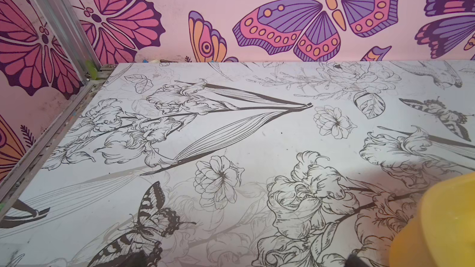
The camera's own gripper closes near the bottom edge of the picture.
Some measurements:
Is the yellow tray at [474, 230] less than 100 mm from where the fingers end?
no
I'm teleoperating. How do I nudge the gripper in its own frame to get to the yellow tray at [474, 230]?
right: 204 mm, then down: 53 mm, then forward: 70 mm
